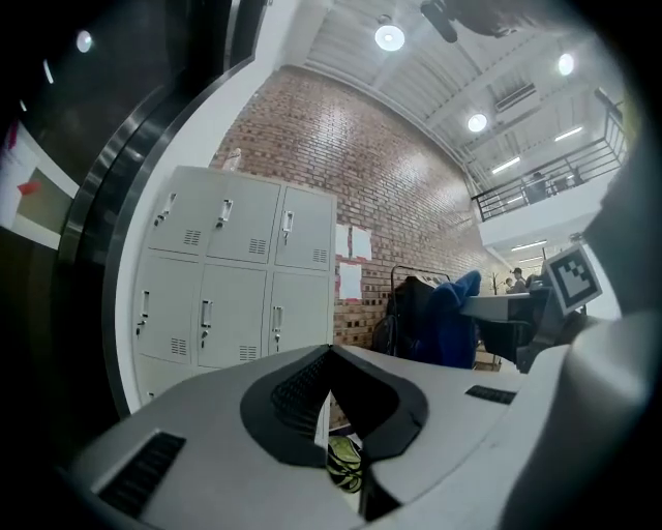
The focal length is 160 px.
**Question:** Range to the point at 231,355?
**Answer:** 50.3 cm or so.

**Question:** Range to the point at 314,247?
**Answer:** 73.8 cm or so.

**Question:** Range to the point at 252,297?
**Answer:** 58.4 cm or so.

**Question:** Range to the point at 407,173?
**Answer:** 201.6 cm or so.

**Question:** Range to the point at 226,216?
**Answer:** 58.9 cm or so.

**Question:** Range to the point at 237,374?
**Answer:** 6.1 cm or so.

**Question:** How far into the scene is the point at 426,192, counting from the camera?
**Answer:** It's roughly 215.5 cm from the lens.

